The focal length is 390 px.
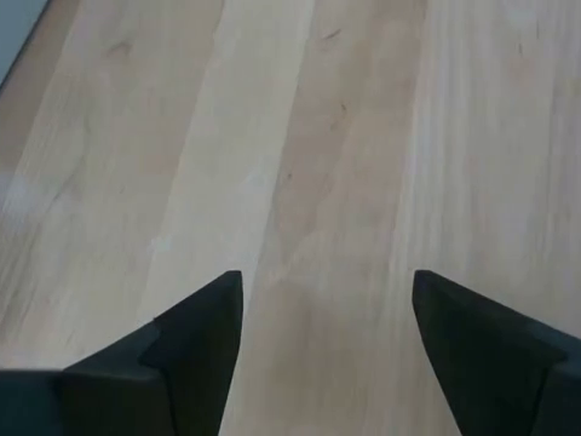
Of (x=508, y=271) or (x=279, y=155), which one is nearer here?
(x=508, y=271)

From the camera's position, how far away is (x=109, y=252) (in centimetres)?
16.9

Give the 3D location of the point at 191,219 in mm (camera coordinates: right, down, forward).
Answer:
(-40, 1, 162)

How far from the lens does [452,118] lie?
14.2cm

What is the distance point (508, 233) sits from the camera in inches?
4.97

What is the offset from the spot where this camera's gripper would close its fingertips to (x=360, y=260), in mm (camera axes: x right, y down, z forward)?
(13, -5, 28)

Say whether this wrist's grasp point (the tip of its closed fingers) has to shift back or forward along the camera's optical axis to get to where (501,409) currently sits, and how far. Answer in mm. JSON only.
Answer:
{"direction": "back", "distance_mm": 41}

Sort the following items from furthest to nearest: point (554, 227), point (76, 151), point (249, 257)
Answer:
1. point (76, 151)
2. point (249, 257)
3. point (554, 227)

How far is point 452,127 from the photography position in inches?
5.55

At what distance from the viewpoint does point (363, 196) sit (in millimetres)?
143

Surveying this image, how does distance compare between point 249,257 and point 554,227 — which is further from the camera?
point 249,257

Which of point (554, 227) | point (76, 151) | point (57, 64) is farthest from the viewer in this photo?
point (57, 64)

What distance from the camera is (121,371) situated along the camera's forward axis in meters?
0.057

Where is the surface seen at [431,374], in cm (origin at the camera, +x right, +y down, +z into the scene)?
(4.4, 4.9, 12.1)

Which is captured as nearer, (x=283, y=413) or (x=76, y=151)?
(x=283, y=413)

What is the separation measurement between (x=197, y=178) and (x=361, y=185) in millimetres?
69

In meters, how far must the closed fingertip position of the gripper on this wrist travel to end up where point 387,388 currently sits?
0.042

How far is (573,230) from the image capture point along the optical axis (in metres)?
0.121

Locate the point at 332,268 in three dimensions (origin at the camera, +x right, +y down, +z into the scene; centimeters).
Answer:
(1.5, 1.8, 14.0)

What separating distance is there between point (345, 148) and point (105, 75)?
13.2 cm

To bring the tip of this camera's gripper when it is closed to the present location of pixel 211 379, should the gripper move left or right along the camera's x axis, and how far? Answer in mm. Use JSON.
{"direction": "left", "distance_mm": 28}

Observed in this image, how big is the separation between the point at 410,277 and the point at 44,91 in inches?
8.19

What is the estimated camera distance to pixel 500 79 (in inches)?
5.54

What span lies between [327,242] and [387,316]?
0.033 metres

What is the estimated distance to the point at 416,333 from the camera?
126mm

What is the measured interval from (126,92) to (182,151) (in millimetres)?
50
